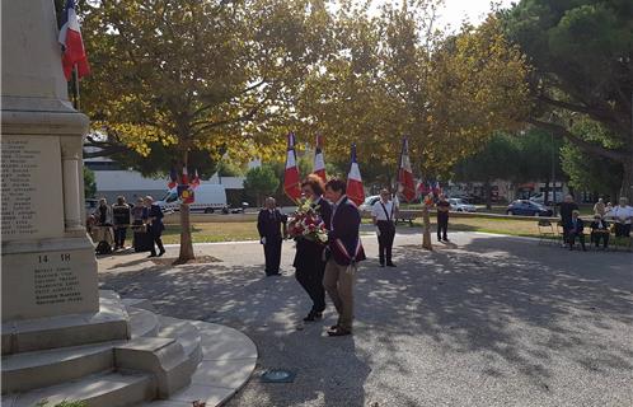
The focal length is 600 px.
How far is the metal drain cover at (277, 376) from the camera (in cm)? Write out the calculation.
Endpoints: (260, 375), (295, 375)
True span ≈ 33.8 cm
Span in the image = 295 - 260 = 35 px
Distance = focal length × true span / span in the image = 600 × 33.8 / 35 = 579.4 cm
